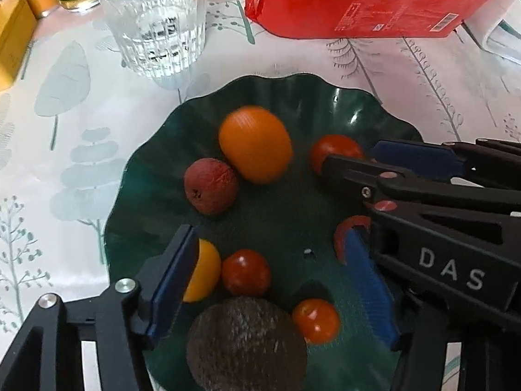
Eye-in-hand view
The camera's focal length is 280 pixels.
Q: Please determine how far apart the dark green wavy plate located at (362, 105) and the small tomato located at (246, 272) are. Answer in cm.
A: I get 14.3 centimeters.
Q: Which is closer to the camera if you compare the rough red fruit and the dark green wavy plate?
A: The rough red fruit is the nearer one.
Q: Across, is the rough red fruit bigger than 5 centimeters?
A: No
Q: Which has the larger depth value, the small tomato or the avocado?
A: The small tomato, by depth.
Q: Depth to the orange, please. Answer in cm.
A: It's 15.7 centimeters away.
